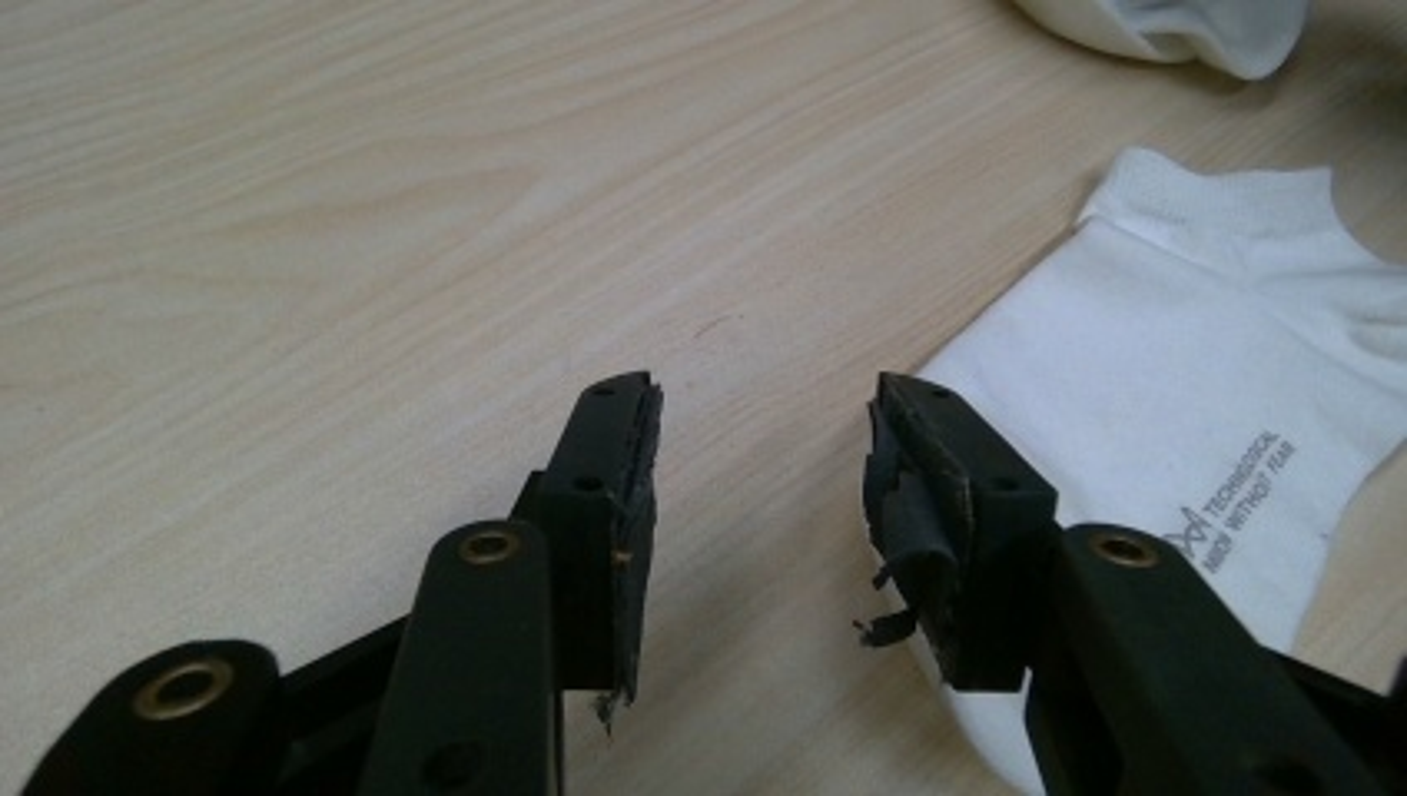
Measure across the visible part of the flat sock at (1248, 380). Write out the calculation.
True span ≈ 8.5 cm
Edges: (1045, 260), (1382, 459)
Span in pixels = √((1382 - 1045)² + (459 - 260)²) = 391 px
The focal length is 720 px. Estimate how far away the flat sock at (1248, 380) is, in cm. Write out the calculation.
Distance = focal length · true span / span in pixels = 720 · 8.5 / 391 = 15.7 cm
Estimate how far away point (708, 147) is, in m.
0.184
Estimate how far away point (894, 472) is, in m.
0.095
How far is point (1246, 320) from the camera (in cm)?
16.8
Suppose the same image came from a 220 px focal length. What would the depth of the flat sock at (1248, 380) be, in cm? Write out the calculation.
Distance = focal length · true span / span in pixels = 220 · 8.5 / 391 = 4.8 cm
